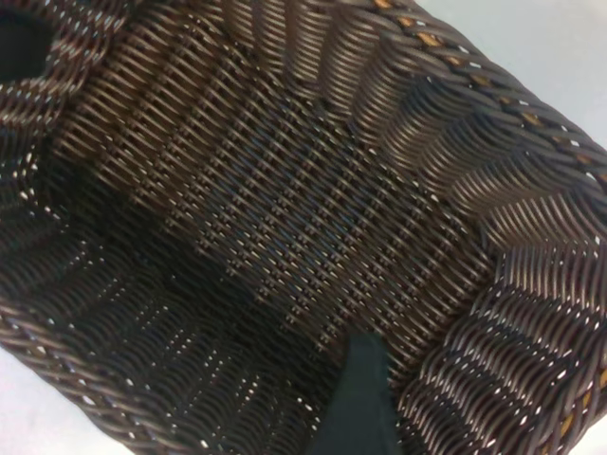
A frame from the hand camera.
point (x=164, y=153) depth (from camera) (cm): 27.4
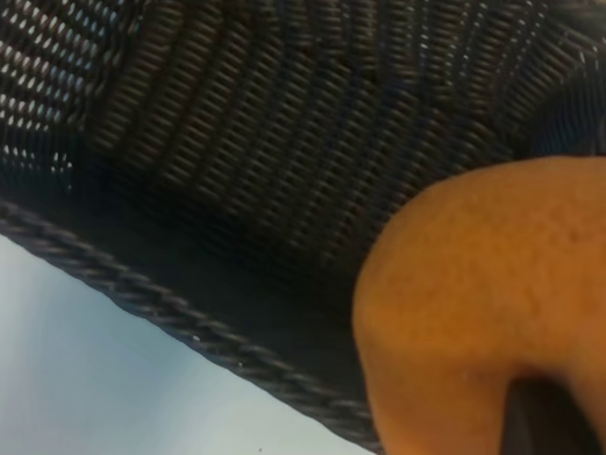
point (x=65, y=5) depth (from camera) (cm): 31.6
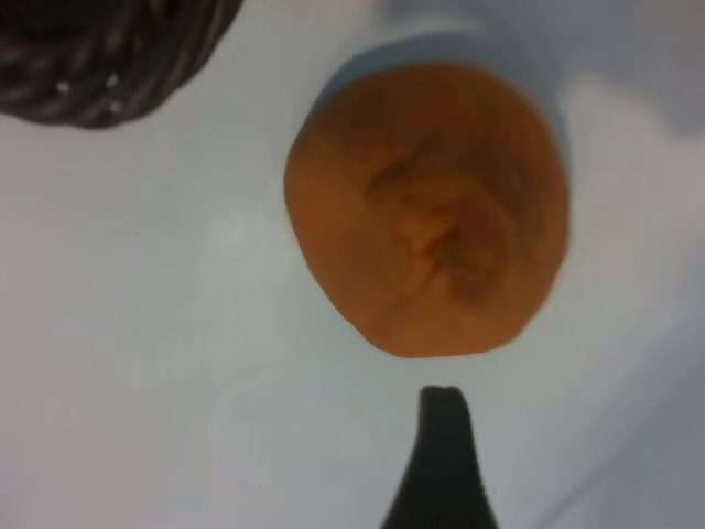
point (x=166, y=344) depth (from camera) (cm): 21.4
